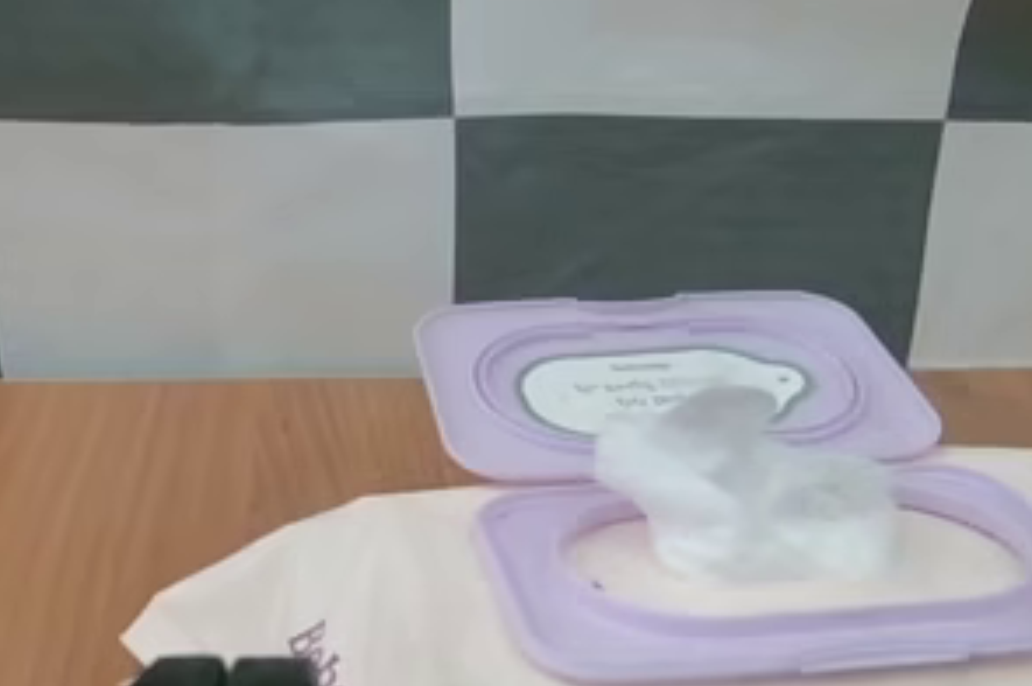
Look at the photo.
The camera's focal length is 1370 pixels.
How wide is the white wipe from the gripper's point of view?
=> roughly 2.0 in
distance from camera to the white wipe?
=> It's 9.7 in away.
